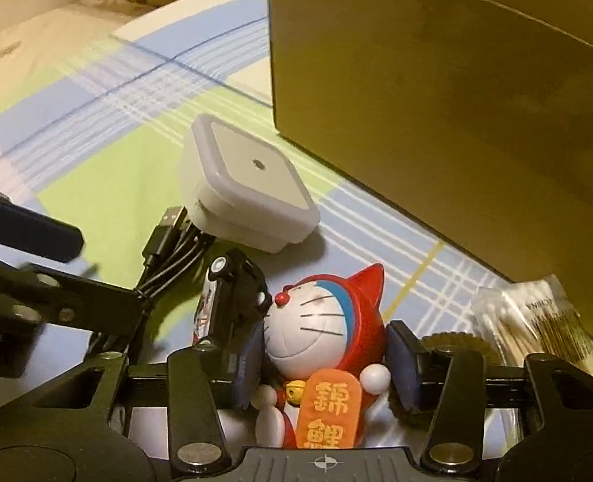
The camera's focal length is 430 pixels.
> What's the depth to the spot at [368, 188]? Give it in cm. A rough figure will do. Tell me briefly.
Depth: 24 cm.
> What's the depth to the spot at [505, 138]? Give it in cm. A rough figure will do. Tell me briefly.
Depth: 15 cm.
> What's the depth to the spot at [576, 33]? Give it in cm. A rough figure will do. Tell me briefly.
Depth: 26 cm.
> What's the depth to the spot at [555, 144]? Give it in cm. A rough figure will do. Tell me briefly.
Depth: 14 cm.
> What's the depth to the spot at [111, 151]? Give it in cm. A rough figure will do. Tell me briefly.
Depth: 27 cm.
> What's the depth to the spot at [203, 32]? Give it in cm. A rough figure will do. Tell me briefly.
Depth: 39 cm.
